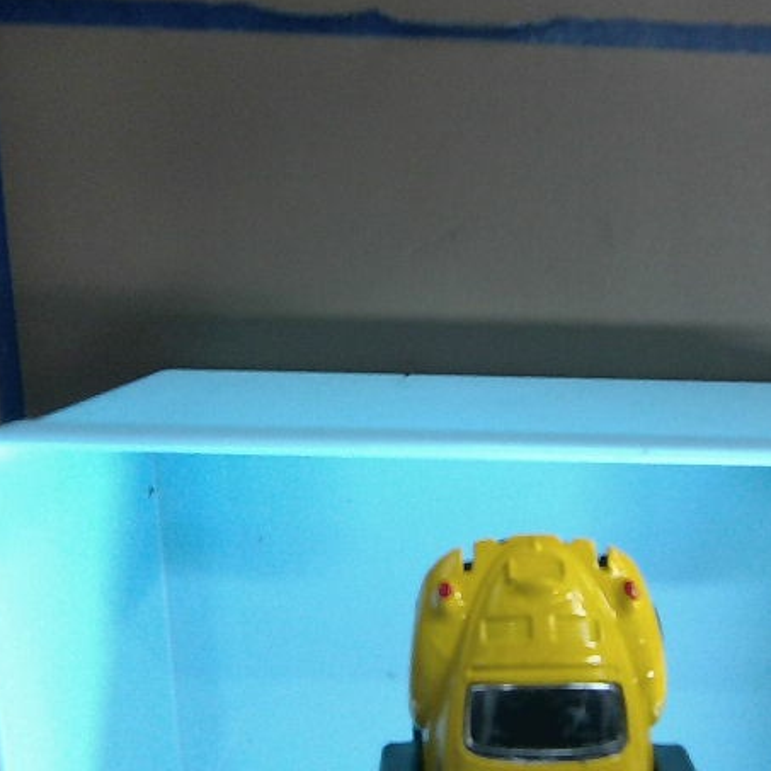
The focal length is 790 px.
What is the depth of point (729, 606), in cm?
31.6
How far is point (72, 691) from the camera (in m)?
0.252
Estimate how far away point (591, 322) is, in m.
0.292
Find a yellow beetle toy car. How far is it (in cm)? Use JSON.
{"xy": [536, 669], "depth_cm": 12.7}
